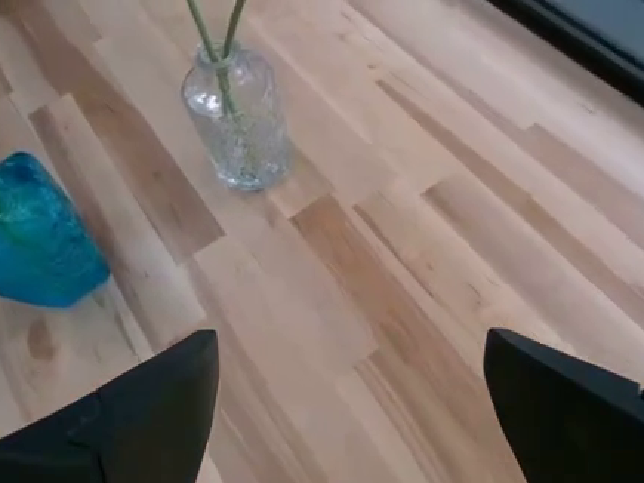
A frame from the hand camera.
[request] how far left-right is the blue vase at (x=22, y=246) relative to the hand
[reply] 7.1 in left
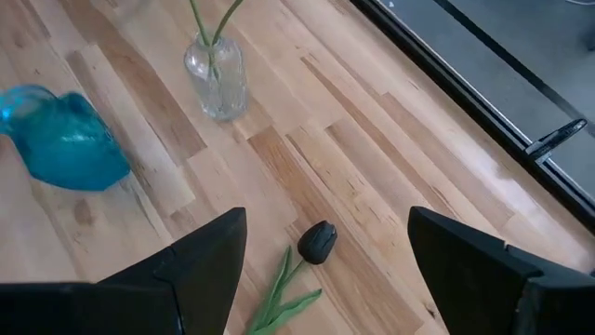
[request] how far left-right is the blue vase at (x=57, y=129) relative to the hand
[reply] 8.6 in left
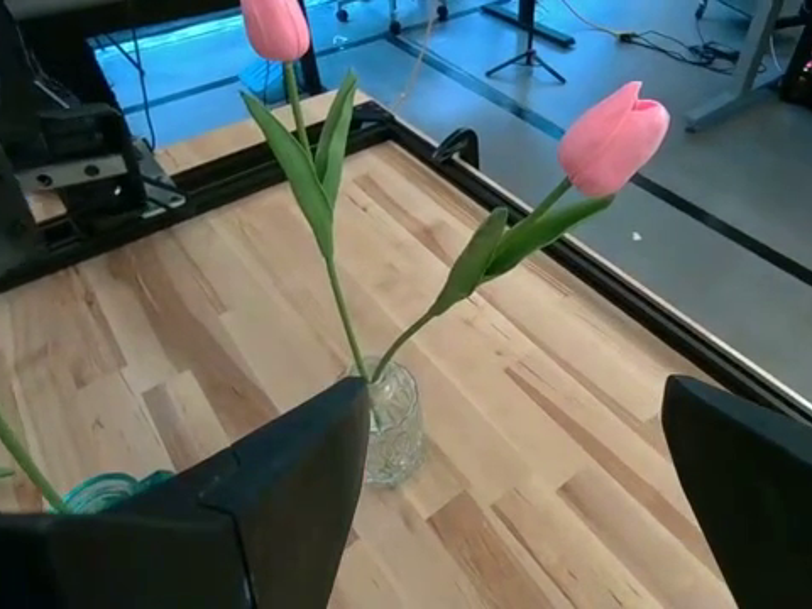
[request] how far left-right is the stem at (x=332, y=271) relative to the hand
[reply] 3.8 in left
